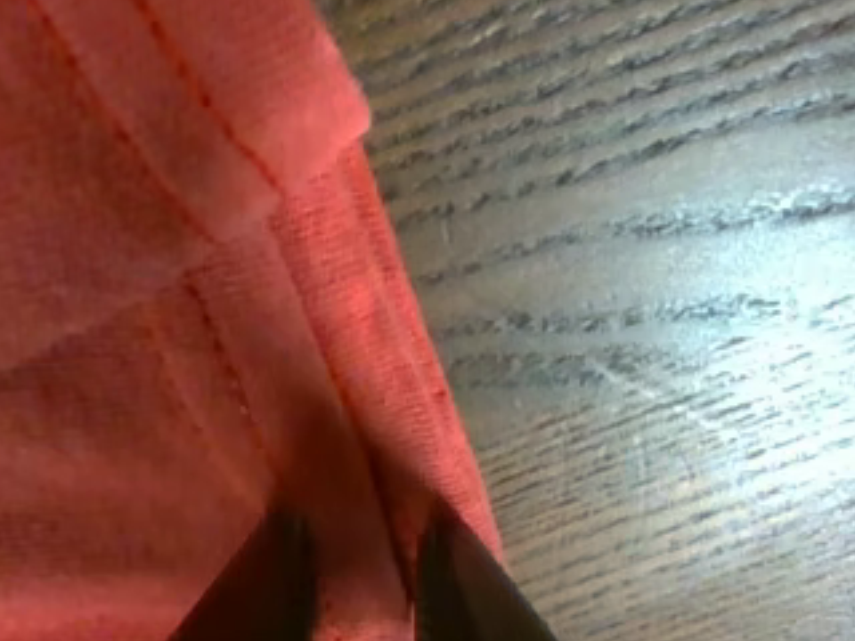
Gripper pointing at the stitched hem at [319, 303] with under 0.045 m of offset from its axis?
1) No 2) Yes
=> 2
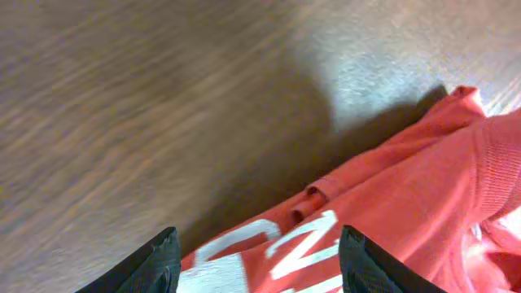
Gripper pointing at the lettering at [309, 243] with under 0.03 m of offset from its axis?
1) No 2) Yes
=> 1
